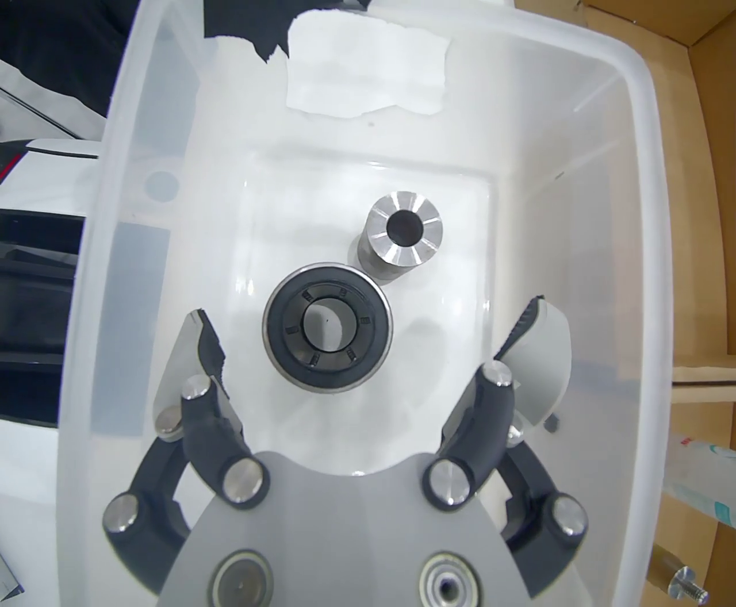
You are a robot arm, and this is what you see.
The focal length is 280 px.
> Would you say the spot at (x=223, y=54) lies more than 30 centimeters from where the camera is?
No.
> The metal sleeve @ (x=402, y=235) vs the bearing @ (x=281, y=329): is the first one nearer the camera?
No.
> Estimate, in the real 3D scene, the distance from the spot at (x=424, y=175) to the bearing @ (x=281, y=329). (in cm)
14.8
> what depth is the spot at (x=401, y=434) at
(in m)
0.175
